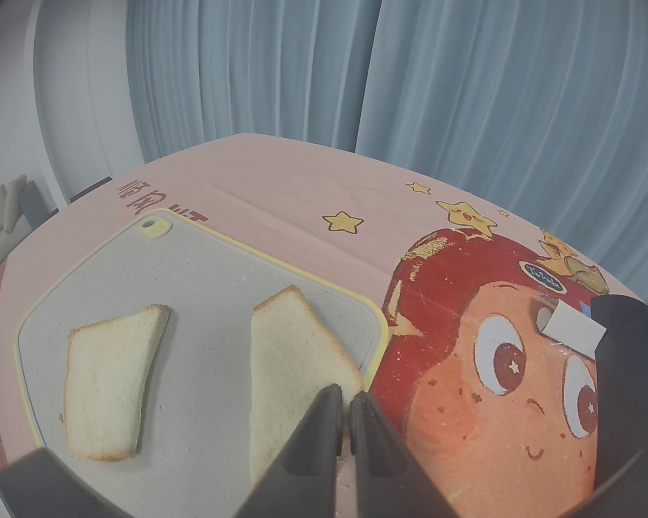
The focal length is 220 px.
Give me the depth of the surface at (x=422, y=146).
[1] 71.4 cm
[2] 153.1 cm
1

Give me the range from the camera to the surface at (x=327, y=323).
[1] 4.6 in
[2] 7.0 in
1

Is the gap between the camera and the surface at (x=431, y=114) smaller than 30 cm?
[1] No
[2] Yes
1

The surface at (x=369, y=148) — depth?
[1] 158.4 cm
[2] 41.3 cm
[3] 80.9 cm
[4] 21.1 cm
3

